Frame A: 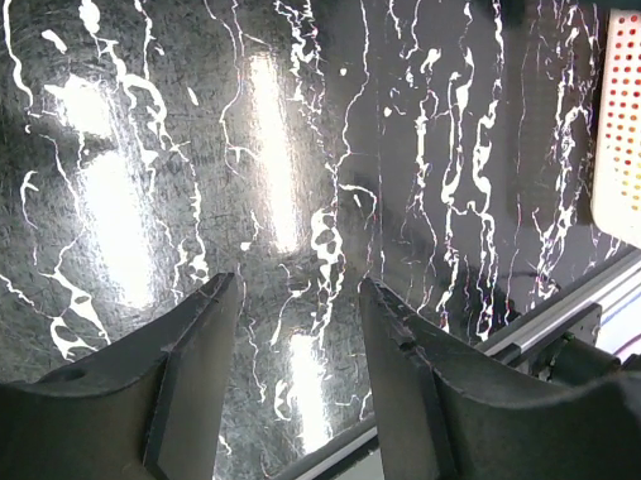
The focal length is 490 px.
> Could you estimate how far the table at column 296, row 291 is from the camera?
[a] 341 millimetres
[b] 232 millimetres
[a]
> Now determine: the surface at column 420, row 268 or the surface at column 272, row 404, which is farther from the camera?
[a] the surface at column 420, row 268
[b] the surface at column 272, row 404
[a]
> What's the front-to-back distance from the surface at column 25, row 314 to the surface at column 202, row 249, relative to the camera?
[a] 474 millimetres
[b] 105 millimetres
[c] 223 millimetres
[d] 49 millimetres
[d]
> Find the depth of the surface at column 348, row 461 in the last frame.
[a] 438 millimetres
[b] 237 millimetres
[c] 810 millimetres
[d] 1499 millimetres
[a]
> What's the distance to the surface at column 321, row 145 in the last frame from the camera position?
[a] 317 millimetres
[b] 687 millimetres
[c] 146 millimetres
[a]
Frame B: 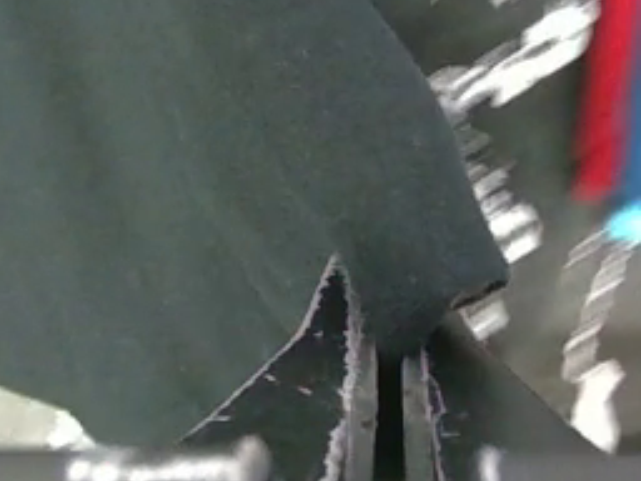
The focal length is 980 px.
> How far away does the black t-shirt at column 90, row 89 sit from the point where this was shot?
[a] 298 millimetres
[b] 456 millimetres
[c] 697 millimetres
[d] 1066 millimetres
[a]
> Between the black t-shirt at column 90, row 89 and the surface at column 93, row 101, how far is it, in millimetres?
4 millimetres
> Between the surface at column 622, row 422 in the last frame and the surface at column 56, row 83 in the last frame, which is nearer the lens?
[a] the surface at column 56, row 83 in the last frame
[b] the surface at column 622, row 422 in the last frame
[a]
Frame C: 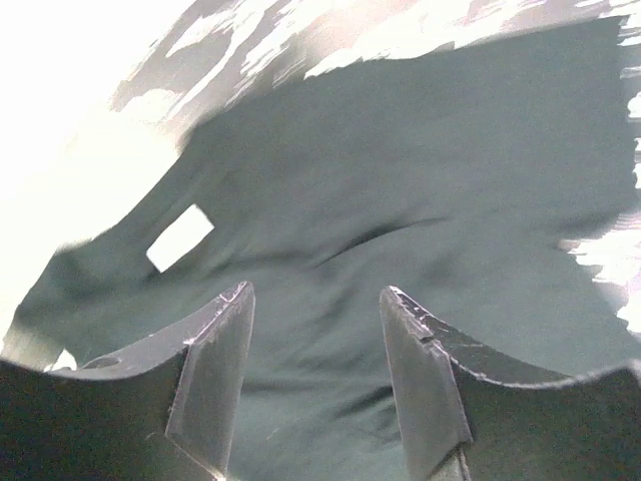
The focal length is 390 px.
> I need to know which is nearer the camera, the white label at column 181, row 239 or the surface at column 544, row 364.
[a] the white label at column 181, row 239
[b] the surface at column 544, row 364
[a]
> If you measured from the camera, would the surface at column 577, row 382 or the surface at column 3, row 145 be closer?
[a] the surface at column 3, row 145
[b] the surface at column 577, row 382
[b]
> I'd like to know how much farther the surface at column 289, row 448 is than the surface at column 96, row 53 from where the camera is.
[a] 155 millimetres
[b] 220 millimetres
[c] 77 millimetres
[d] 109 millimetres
[c]
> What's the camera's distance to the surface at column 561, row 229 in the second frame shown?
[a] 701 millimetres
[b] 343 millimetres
[b]
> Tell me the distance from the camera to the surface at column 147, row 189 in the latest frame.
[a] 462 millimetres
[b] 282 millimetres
[b]
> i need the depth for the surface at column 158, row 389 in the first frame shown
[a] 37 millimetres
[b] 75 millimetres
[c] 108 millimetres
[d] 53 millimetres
[b]
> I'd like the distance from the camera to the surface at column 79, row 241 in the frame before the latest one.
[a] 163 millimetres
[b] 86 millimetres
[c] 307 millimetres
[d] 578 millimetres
[c]
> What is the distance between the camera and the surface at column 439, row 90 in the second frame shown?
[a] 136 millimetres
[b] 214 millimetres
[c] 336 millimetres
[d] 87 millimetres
[c]
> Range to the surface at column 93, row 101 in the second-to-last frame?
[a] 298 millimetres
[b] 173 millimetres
[a]
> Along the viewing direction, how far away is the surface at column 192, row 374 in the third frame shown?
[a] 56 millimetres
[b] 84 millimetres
[b]
